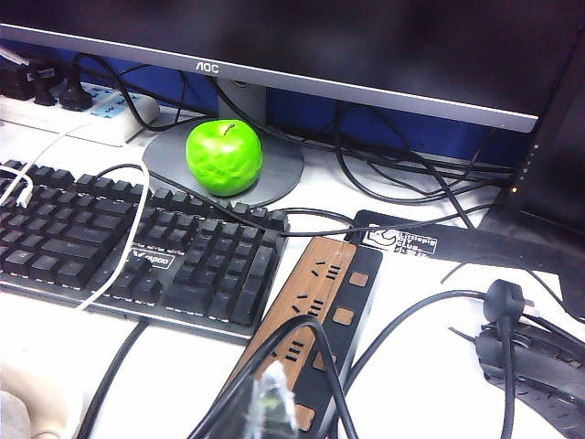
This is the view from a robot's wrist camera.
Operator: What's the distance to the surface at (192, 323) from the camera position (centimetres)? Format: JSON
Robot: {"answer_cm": 32.4}
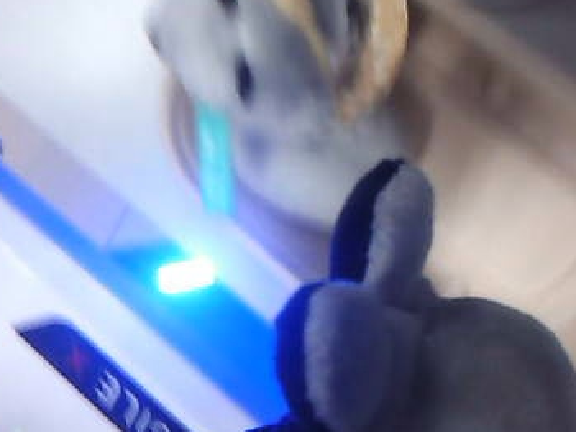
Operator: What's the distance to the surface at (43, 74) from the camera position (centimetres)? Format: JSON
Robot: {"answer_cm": 37.1}
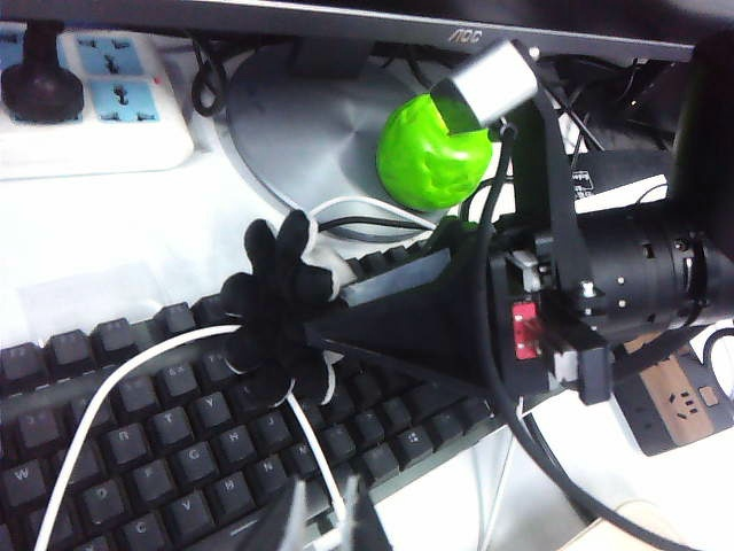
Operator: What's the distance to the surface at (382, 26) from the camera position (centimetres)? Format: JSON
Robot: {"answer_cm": 27.8}
